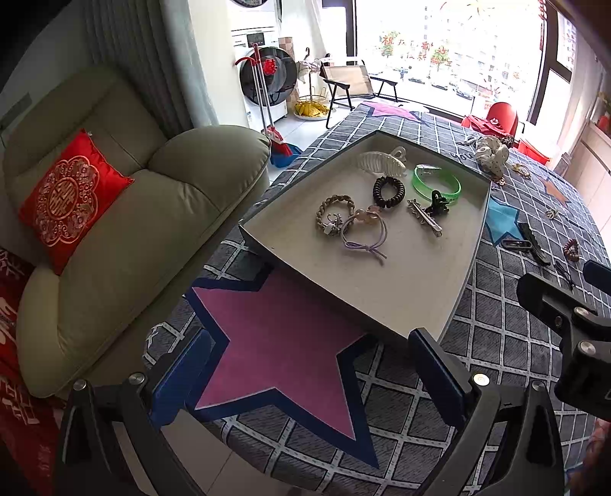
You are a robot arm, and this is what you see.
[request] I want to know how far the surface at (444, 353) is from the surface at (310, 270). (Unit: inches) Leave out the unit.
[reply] 6.3
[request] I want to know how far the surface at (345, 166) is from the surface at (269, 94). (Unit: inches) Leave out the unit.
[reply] 66.0
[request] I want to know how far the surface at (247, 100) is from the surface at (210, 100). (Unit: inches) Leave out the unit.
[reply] 31.9
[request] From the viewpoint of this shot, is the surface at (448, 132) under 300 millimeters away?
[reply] Nope
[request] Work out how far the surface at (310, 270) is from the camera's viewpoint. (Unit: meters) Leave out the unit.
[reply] 0.229
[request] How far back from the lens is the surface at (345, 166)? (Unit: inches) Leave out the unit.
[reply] 12.5
